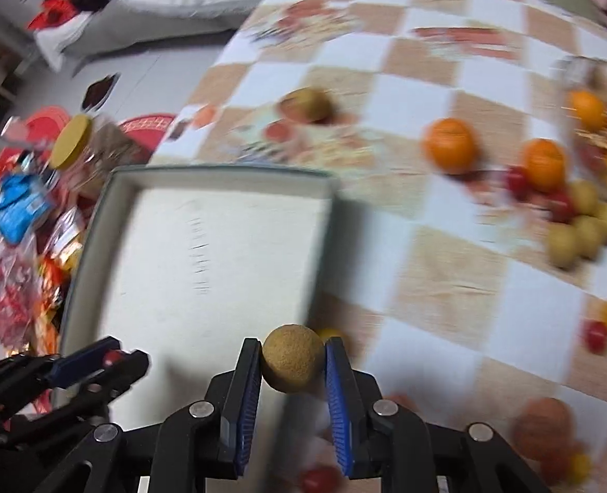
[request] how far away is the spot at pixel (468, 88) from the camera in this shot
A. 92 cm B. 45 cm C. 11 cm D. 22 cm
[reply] D. 22 cm
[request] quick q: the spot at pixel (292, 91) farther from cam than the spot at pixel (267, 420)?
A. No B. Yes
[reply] B. Yes
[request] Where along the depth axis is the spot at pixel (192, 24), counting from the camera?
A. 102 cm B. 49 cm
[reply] A. 102 cm
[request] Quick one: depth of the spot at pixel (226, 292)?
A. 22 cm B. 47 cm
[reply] A. 22 cm
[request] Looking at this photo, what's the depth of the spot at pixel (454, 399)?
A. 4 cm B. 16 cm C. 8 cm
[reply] B. 16 cm
